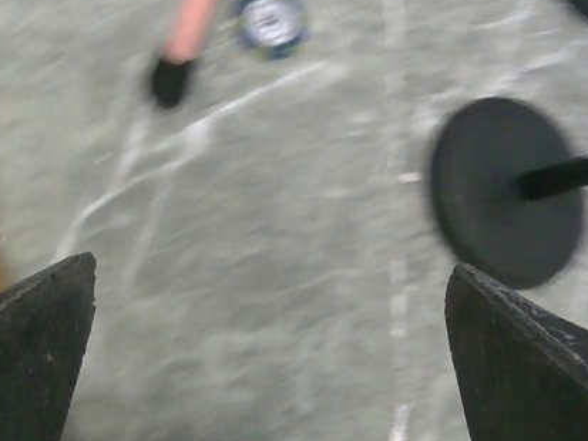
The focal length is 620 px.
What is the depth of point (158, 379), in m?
0.27
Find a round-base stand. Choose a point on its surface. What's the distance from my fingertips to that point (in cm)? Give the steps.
Where the fingertips would meet: at (269, 271), depth ≈ 14.9 cm
Round-base stand: at (511, 236), depth ≈ 34.4 cm
Forward = object depth − fingertip depth = 34.4 − 14.9 = 19.5 cm
Right of the fingertips ≈ 12.8 cm
Down from the fingertips ≈ 0.4 cm
Straight-line distance = √(forward² + right² + down²) = √(19.5² + 12.8² + 0.4²) = 23.3 cm
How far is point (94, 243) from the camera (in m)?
0.27
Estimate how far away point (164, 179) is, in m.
0.28
